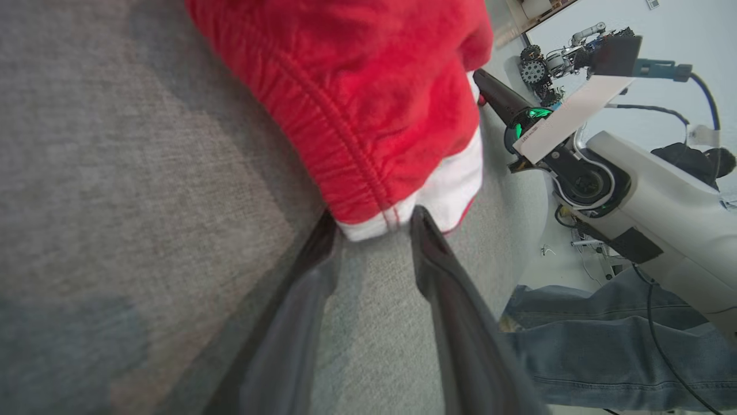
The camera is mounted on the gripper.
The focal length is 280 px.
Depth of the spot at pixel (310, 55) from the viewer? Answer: approximately 6.9 cm
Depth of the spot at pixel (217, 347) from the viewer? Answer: approximately 7.1 cm
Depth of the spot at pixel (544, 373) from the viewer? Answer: approximately 55.2 cm
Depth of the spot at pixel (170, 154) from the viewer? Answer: approximately 7.2 cm
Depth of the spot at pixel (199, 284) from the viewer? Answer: approximately 7.1 cm
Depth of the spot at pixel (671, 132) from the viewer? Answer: approximately 221.4 cm
